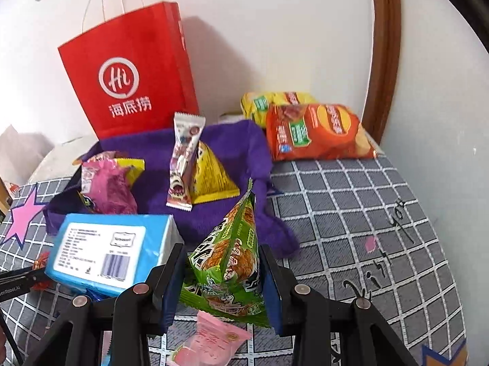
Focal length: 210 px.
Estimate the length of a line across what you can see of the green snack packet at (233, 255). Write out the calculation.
True span ≈ 3.4 cm
Endpoints: (188, 260), (258, 253)
Span in the image = √((258 − 188)² + (260 − 253)²) = 70 px
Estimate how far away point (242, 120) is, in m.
0.34
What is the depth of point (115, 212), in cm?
24.4
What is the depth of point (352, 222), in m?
0.23
